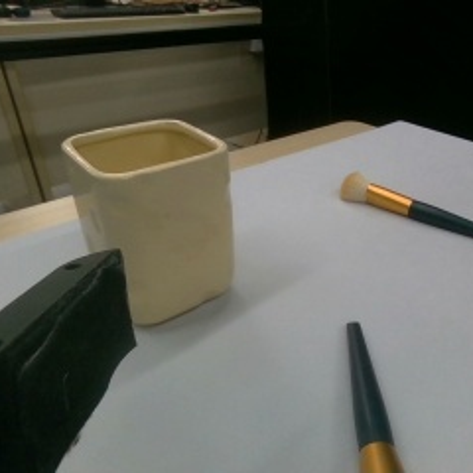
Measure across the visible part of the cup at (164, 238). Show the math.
Physical size ≈ 13.0 cm
Edges: (139, 122), (181, 311)
Size in pixels = √((181 − 139)² + (311 − 122)²) = 194 px
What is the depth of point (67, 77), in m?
1.329
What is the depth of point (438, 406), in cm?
23.1
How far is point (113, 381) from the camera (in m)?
0.241
